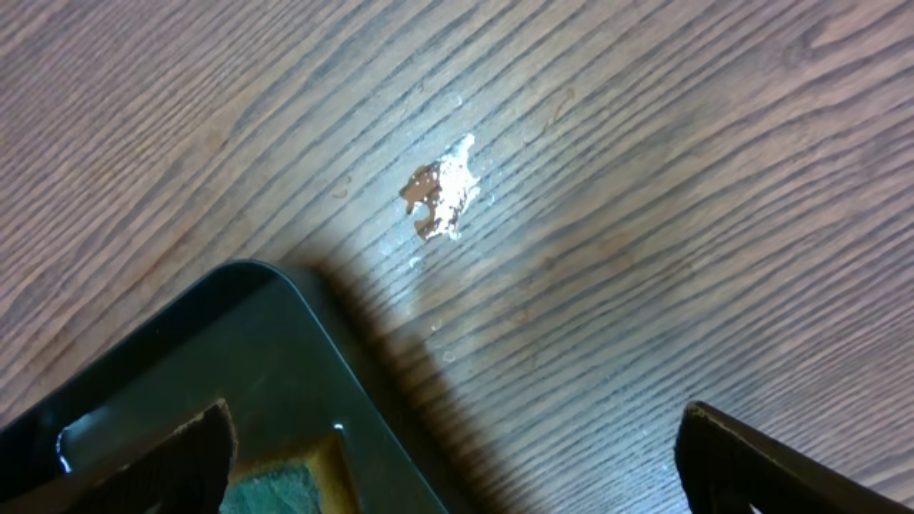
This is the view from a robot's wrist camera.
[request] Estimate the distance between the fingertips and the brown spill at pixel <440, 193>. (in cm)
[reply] about 12.2 cm
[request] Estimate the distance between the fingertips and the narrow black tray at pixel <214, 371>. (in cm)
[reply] about 17.1 cm
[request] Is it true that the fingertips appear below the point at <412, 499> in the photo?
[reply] no
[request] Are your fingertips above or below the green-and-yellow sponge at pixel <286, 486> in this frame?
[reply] above
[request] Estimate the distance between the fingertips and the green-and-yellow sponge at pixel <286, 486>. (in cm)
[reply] about 13.3 cm
